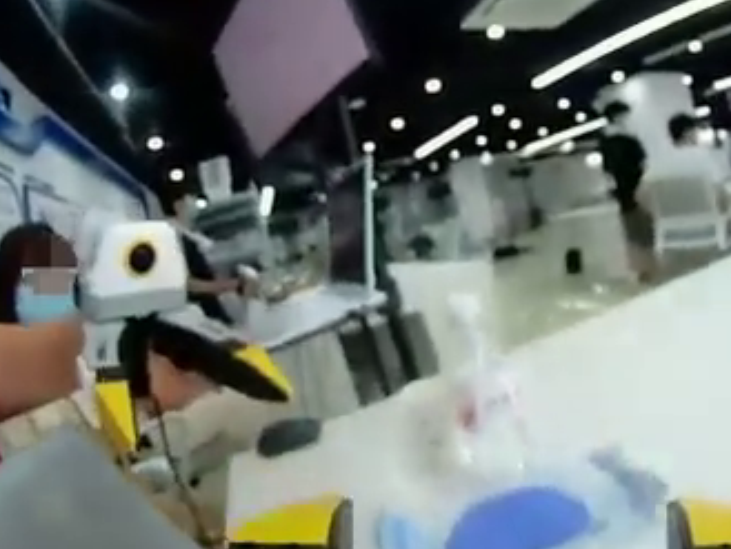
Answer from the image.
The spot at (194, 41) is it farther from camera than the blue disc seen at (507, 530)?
Yes
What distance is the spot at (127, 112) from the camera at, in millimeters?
3781 millimeters
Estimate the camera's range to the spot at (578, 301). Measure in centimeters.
381.2 centimeters
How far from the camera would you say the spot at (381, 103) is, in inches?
199.3 inches
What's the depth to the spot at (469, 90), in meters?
4.912 meters
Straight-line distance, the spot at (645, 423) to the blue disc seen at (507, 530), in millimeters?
197 millimeters
